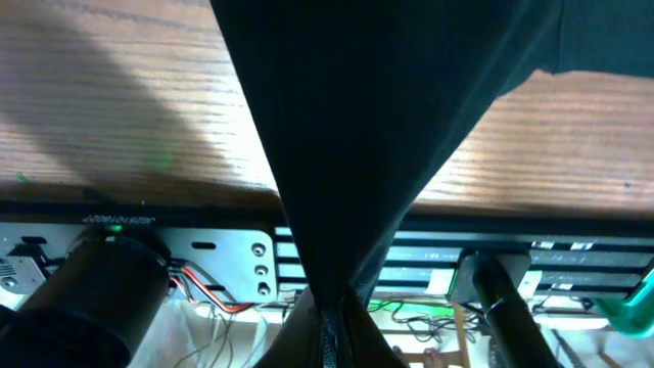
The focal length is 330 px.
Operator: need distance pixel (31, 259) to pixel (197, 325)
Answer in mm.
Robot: Roughly 111 mm in a straight line.
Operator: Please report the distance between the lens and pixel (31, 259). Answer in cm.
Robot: It's about 20.5 cm away.
